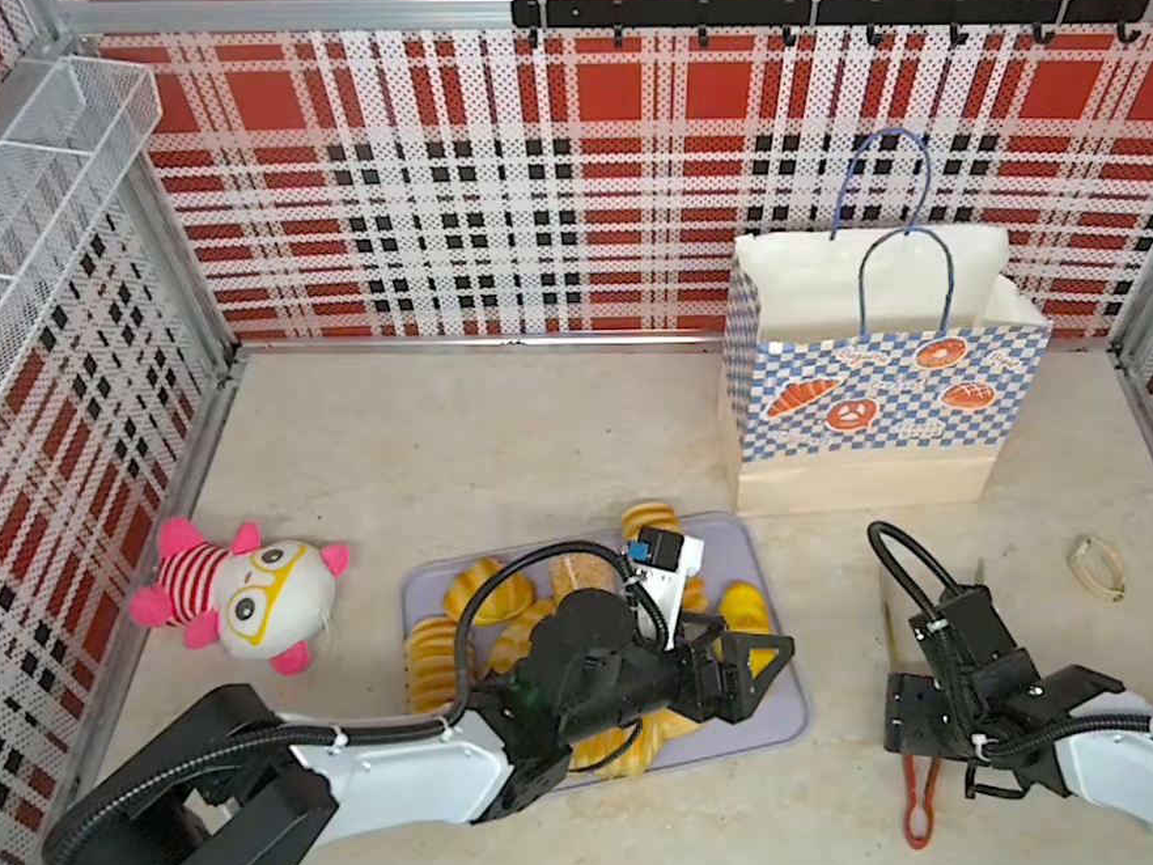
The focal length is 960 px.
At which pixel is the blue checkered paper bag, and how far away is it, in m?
(877, 355), 0.888 m
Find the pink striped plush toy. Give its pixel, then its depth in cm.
(251, 594), 91.7 cm
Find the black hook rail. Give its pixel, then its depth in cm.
(700, 13), 89.1 cm
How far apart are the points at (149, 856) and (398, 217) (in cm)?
82.1
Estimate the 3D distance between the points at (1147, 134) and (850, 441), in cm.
47.7
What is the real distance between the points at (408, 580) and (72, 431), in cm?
36.7
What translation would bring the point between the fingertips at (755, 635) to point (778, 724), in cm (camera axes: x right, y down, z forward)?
3.2, 10.2, 8.6
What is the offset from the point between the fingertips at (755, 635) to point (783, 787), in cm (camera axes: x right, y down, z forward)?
3.2, 15.0, 5.5
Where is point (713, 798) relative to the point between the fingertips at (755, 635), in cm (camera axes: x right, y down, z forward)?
-3.2, 15.9, 5.0
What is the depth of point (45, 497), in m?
0.921
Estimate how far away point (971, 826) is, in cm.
85.5
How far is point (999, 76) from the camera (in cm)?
100.1
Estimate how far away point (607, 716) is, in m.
0.715
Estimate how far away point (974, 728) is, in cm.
67.5
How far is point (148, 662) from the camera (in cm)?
96.4
